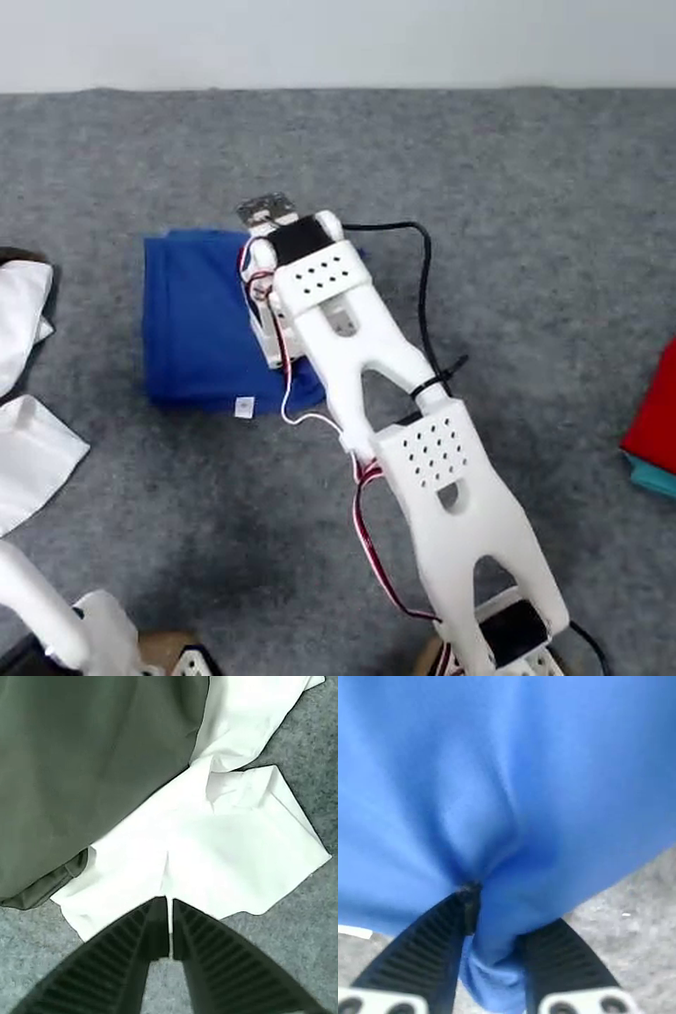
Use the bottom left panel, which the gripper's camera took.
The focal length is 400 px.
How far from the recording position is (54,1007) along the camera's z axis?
0.085 meters

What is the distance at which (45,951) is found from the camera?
0.289 metres

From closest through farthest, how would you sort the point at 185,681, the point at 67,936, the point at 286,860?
the point at 185,681, the point at 286,860, the point at 67,936

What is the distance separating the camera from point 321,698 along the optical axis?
0.243m

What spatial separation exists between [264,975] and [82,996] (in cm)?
4.1

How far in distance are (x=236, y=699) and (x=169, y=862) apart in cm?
10.7

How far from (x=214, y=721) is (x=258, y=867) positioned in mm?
95

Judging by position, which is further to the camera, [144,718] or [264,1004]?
[144,718]

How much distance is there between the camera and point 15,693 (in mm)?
221

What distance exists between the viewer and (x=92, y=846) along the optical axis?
25.1cm

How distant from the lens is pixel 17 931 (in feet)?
0.959

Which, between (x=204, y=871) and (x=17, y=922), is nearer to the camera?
(x=204, y=871)

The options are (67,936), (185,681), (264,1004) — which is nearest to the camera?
(264,1004)

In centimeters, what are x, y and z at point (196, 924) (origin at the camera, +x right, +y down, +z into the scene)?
(0.8, 2.4, 11.8)

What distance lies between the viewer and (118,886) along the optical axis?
0.254 meters

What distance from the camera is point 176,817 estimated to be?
227mm

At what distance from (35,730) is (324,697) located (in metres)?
0.174

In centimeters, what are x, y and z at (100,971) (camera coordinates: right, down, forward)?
(-1.6, 3.0, 9.7)

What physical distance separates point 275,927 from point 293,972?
31 mm

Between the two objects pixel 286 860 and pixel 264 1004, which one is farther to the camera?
pixel 286 860

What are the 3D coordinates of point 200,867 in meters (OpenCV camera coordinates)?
(0.019, 0.014, 0.238)

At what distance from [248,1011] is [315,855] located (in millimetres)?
183

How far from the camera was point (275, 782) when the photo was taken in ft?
0.808
